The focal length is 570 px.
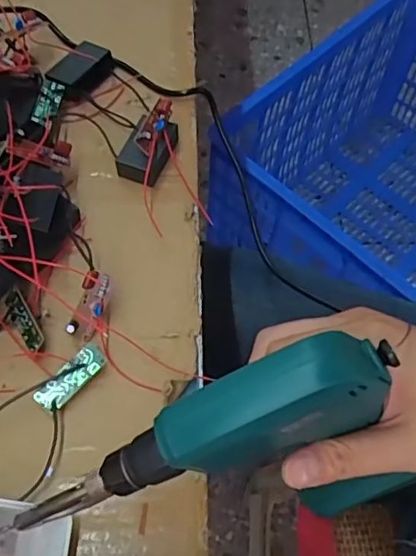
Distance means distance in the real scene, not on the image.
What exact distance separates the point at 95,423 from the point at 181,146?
0.21 metres

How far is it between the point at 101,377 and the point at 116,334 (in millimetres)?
27

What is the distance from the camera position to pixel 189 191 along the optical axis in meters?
0.40

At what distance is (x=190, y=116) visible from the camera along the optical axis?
43.6 centimetres

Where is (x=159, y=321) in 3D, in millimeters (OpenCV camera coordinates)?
(-31, 28, 361)

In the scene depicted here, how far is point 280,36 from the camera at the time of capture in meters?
1.55

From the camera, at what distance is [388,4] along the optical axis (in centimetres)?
107.3

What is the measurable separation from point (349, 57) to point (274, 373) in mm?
1037

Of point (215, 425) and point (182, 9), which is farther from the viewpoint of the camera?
point (182, 9)

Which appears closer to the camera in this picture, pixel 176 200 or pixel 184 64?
pixel 176 200

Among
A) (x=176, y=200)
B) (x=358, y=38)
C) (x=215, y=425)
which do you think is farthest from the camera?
(x=358, y=38)

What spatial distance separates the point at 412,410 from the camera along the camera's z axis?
26.2 cm

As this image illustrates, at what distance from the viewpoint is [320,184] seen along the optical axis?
1.33 meters

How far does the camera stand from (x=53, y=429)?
32.5 centimetres

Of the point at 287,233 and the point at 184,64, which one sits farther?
the point at 287,233

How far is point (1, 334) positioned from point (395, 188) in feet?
3.85

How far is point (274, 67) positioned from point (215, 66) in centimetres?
16.3

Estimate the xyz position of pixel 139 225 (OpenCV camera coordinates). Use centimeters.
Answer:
(-4.8, -3.7, 39.8)

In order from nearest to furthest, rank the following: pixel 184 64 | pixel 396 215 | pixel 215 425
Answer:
pixel 215 425 → pixel 184 64 → pixel 396 215

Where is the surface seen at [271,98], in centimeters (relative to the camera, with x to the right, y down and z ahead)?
(10.3, -29.3, 92.1)

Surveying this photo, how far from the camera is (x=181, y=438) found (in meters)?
0.22

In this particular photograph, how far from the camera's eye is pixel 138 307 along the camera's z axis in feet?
1.20

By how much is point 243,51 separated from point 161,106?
124.9 cm
